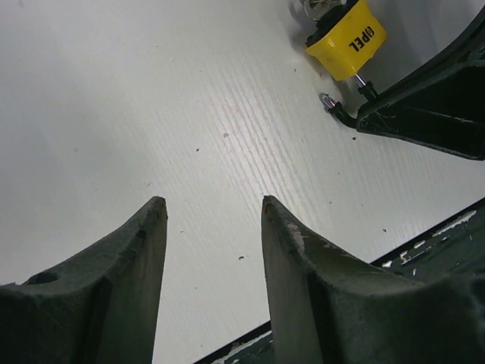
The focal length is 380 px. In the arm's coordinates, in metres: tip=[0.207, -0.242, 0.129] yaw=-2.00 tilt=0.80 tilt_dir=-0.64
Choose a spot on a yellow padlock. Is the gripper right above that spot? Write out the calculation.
Yellow padlock: pixel (354, 38)
Spot straight below the gripper: (180, 166)
Error right in the image: about 0.113 m
Error up in the image: about 0.086 m
Image right, in the arm's axes = (cos(yaw), sin(yaw)) = (cos(-2.00), sin(-2.00)) = (-0.416, -0.909)
Image up, in the arm's axes = (-sin(yaw), cos(yaw)) = (0.909, -0.416)
Move = error right * image right + error up * image up = 0.113 * (-0.416, -0.909) + 0.086 * (0.909, -0.416) = (0.031, -0.138) m
Target = tip + move = (0.207, -0.242) + (0.031, -0.138) = (0.238, -0.380) m
Distance to move = sqrt(0.031^2 + (-0.138)^2) = 0.141 m
Lined up (within 0.02 m)? 0.141 >= 0.02, so no
